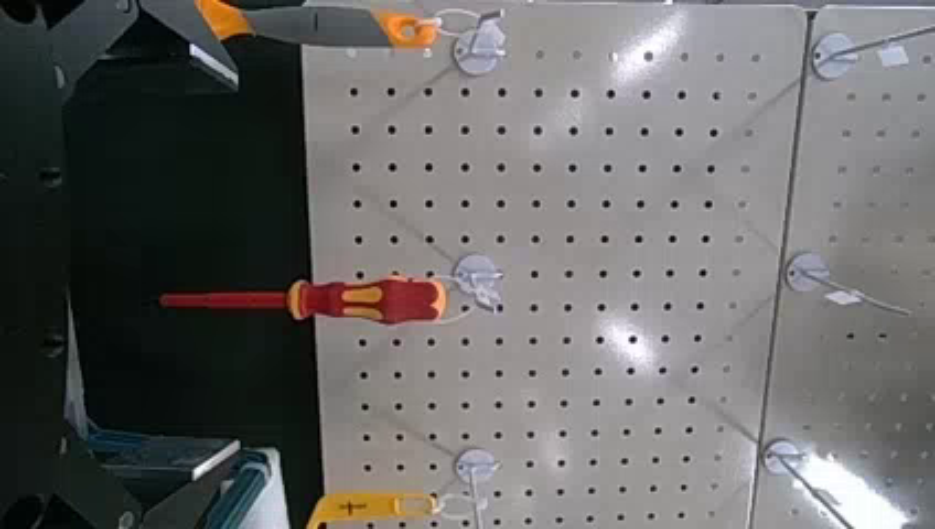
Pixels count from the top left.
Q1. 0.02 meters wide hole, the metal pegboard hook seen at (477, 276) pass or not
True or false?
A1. false

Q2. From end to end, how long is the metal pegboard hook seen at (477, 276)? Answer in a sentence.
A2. The maximum extent of the metal pegboard hook seen at (477, 276) is roughly 0.048 meters.

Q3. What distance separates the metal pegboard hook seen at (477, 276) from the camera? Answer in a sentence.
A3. From where the picture was taken, the metal pegboard hook seen at (477, 276) is about 0.394 meters away.

